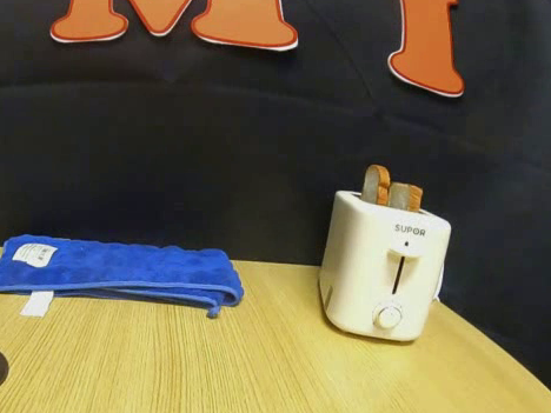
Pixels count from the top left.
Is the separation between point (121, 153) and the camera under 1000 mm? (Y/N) Y
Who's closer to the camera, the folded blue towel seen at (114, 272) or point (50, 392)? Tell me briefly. Should be point (50, 392).
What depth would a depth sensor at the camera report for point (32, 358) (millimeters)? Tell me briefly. 265 mm, roughly.
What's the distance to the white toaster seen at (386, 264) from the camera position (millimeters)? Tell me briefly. 428 mm from the camera.
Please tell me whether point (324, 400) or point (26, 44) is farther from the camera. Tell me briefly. Point (26, 44) is further.
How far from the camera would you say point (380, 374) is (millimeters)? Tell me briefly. 357 mm from the camera.
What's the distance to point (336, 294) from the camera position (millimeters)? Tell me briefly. 464 mm from the camera.
